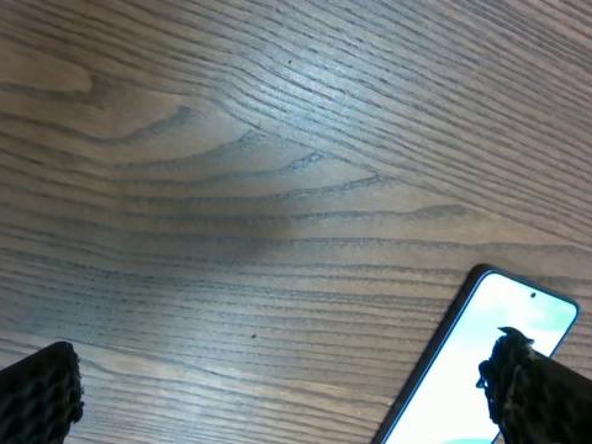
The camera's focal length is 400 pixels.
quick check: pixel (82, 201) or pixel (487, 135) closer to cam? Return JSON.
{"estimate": "pixel (82, 201)"}
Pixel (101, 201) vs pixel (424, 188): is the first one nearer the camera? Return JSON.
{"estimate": true}
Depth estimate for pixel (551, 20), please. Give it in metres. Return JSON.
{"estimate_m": 0.195}
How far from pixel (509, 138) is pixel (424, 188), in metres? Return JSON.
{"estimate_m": 0.051}
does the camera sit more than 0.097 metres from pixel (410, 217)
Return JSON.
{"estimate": true}
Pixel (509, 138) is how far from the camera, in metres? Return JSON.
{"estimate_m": 0.209}
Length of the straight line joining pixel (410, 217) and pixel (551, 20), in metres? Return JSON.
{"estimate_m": 0.114}
